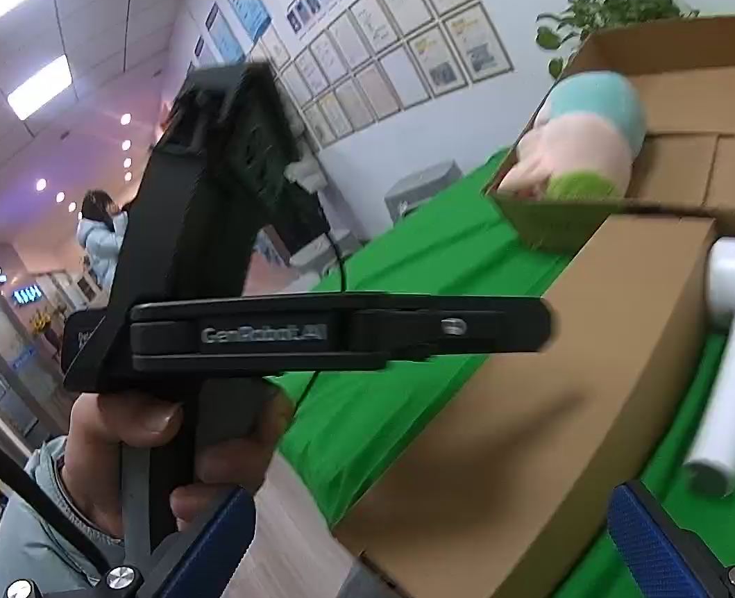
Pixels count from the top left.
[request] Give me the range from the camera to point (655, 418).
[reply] 16.8 centimetres
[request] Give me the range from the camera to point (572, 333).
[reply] 19.6 centimetres
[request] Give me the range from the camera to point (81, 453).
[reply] 14.6 centimetres
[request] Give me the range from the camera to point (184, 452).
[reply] 15.2 centimetres
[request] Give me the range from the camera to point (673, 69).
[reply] 41.8 centimetres
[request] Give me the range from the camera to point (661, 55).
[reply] 42.5 centimetres
